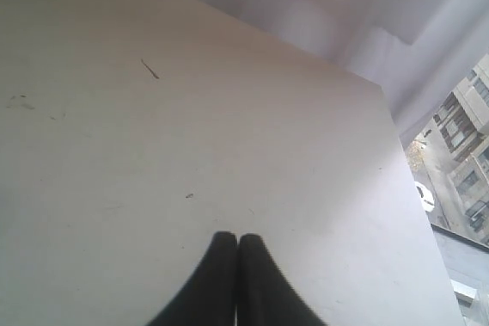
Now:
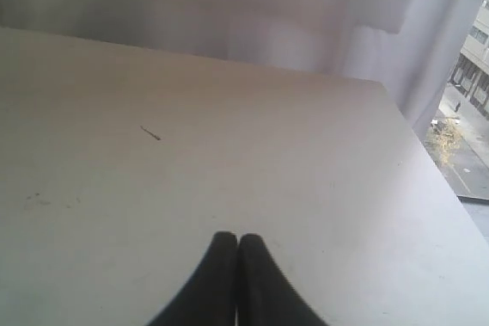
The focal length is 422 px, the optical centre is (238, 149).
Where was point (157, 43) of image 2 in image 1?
out of view
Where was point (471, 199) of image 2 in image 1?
hidden
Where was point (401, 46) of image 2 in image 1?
[409, 58]
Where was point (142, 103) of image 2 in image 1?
[147, 36]
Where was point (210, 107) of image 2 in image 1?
[215, 62]
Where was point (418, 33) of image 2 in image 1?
[428, 50]
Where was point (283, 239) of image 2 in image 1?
[260, 210]
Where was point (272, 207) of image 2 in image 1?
[256, 177]
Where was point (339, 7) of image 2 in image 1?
[364, 1]
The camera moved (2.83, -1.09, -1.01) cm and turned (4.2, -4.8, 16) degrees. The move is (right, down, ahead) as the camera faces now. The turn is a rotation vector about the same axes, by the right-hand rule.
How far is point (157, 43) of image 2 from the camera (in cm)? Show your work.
Match in image 1: out of view, so can't triangulate
Depth ~ 74.0 cm
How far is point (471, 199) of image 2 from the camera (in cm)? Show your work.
Match in image 1: hidden, so can't triangulate
Depth ~ 202.7 cm
